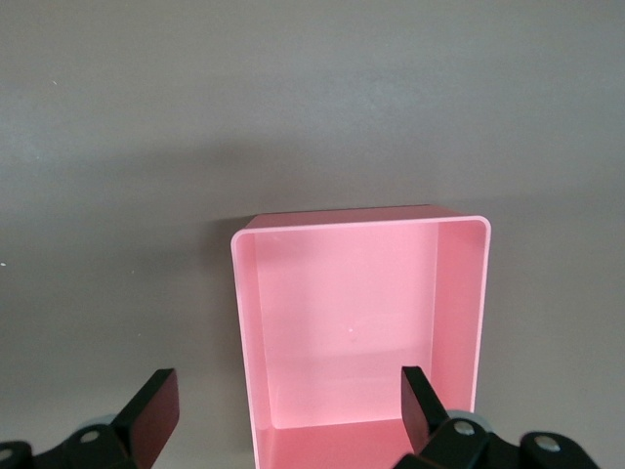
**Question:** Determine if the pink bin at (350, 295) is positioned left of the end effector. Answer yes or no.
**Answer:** No

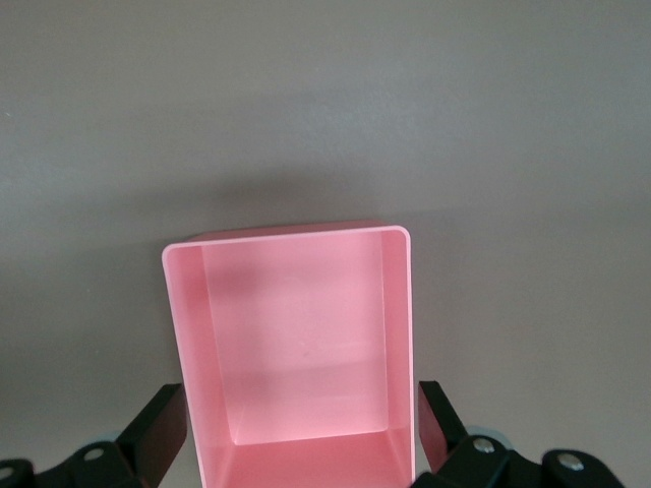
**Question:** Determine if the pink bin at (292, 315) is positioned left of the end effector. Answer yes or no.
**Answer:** Yes

